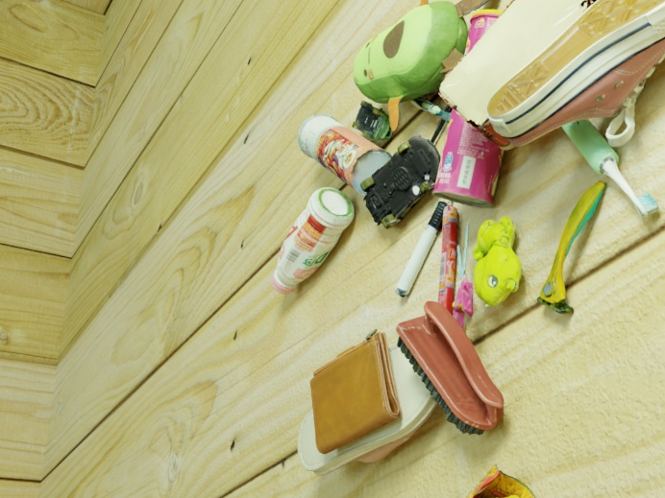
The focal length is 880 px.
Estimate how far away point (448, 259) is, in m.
1.014
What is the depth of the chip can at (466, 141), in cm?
99.1
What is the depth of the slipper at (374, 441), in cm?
104.8
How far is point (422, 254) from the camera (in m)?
1.070
